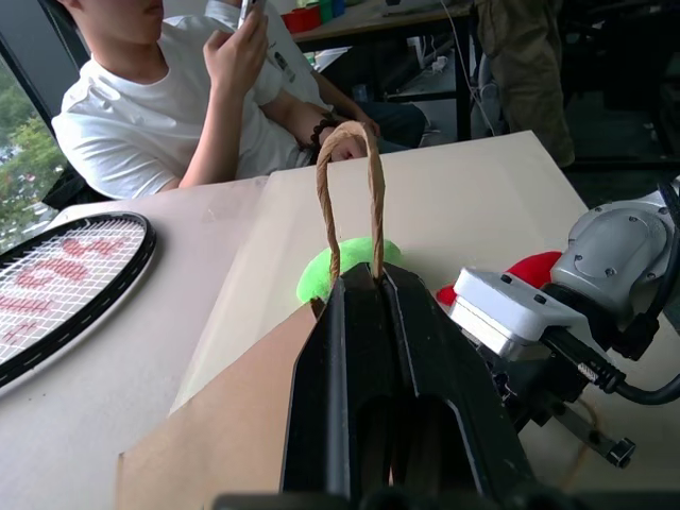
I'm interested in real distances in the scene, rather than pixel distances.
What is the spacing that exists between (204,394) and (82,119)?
66.9 centimetres

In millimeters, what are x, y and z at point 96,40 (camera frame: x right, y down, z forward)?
(-422, -376, 717)

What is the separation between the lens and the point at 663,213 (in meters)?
0.230

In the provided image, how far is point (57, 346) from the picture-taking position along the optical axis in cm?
37.4

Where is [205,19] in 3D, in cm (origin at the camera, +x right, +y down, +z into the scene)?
(-27.8, -49.5, 86.2)

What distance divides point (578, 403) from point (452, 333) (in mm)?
232

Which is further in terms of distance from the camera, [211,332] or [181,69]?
[181,69]

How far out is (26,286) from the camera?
46.6 centimetres

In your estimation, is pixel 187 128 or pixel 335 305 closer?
pixel 335 305

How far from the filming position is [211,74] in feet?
2.223

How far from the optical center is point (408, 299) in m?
0.077

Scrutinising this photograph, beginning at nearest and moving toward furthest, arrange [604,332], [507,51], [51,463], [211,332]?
[604,332] < [51,463] < [211,332] < [507,51]

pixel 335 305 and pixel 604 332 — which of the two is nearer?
pixel 335 305

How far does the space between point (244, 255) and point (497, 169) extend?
30.4 centimetres

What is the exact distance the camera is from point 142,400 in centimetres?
32.5

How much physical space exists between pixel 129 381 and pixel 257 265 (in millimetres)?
162

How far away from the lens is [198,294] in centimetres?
41.8

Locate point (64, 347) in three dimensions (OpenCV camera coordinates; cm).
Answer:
(-25.7, 8.5, 38.7)

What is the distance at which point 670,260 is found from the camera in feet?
0.675

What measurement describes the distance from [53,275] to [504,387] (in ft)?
1.617

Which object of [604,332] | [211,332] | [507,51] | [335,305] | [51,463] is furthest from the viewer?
[507,51]

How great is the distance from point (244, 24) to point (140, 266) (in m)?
0.464

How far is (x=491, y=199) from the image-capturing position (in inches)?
17.29
